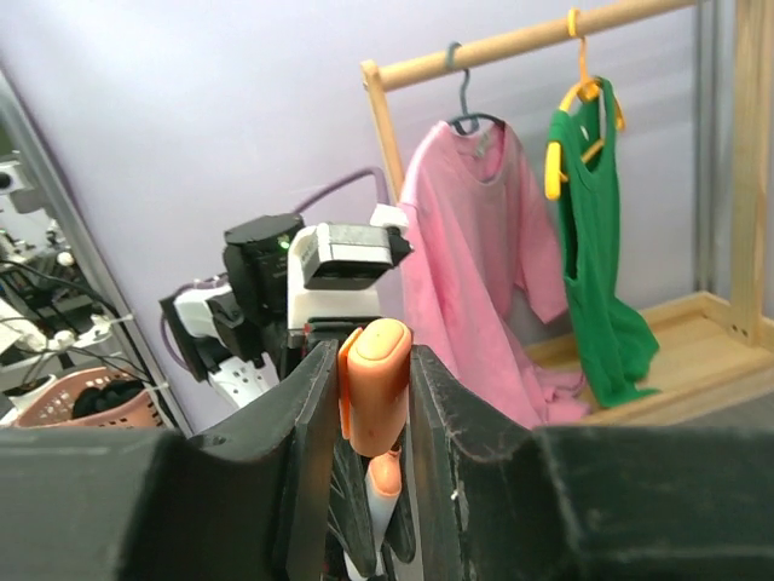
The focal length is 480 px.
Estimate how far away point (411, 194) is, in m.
0.509
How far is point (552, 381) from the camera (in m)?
0.819
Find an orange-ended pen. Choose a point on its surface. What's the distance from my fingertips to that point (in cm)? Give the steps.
Where the fingertips would meet: at (373, 353), depth ≈ 14.9 cm
Orange-ended pen: at (375, 354), depth ≈ 12.8 cm
Ahead = object depth - fingertip depth = 12.8 - 14.9 = -2.1 cm
Right of the fingertips ≈ 0.1 cm
Down from the fingertips ≈ -0.2 cm
Straight-line distance = √(ahead² + right² + down²) = √((-2.1)² + 0.1² + (-0.2)²) = 2.1 cm
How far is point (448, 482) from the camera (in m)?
0.063
